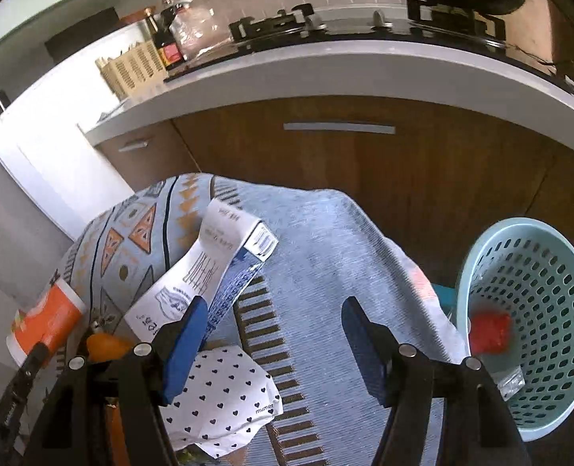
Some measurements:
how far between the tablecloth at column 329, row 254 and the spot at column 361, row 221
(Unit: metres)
0.041 m.

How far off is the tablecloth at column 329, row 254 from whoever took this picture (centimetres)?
18.5 cm.

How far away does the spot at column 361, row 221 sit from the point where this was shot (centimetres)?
19.7 cm.

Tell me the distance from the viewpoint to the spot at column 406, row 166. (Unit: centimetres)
28.5 cm.

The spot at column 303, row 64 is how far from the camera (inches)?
8.5 in.

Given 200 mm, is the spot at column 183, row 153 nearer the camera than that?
No.

